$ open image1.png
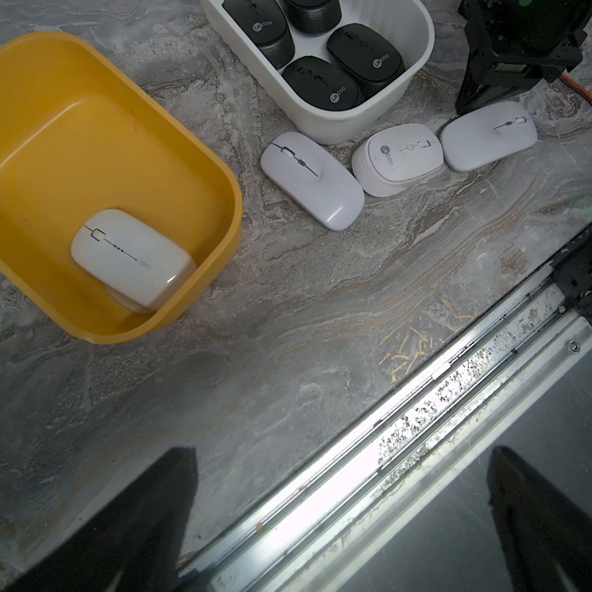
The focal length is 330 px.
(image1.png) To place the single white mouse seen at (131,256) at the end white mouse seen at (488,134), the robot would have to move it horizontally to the right in the image.
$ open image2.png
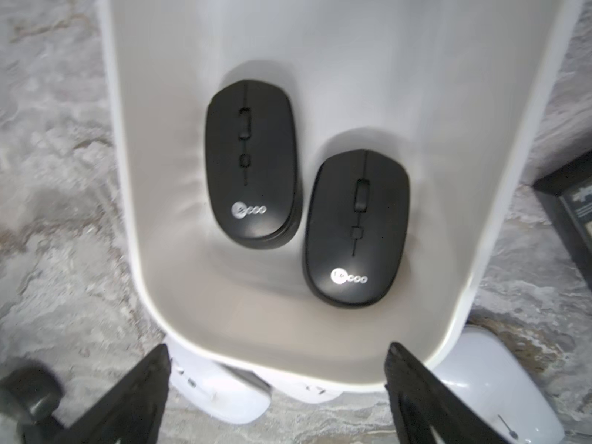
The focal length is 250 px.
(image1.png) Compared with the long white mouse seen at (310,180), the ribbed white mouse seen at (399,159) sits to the right in the photo.
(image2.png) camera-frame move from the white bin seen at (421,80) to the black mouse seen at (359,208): 1.4 in to the left, 2.7 in down and 0.0 in back
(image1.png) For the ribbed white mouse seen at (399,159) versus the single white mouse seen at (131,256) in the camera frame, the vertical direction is up.
